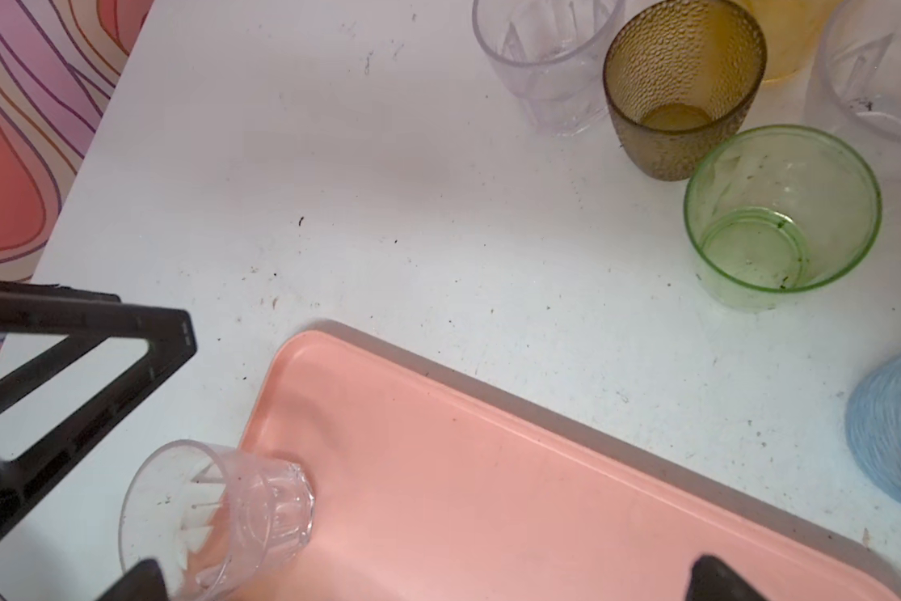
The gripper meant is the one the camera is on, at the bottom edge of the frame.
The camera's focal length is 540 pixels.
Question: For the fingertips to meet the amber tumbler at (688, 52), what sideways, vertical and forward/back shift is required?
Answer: Travel 6.2 inches right, 2.2 inches up and 10.4 inches forward.

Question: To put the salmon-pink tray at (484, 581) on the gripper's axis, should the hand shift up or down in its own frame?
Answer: In gripper coordinates, the vertical direction toward the salmon-pink tray at (484, 581) is down.

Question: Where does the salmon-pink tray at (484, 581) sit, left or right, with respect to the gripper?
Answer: Confirmed: right.

